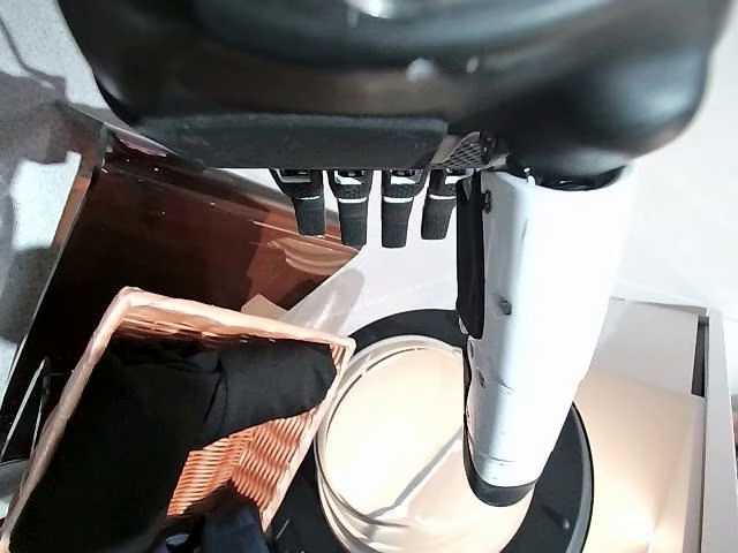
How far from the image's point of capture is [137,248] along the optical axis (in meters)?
0.359

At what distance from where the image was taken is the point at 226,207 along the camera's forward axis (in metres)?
0.354

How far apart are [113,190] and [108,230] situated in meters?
0.052

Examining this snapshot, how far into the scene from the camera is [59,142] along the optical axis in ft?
1.637

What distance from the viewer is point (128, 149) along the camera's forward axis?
0.909ft

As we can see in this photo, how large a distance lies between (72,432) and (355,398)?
1.147ft

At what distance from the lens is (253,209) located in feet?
1.205

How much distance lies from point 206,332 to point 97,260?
0.443ft

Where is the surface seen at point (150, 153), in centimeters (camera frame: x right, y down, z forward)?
(-17.6, -9.1, 28.8)

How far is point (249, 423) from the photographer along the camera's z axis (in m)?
0.350

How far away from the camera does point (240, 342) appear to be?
343 mm

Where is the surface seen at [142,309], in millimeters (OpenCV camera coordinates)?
(-174, 27, 275)

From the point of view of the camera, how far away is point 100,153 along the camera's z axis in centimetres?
27.0

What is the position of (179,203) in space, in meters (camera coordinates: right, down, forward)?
(-0.176, -0.061, 0.329)

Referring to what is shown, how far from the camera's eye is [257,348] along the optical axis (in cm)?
34.2

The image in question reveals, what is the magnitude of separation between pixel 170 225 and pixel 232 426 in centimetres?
19.2

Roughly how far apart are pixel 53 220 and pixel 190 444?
414mm
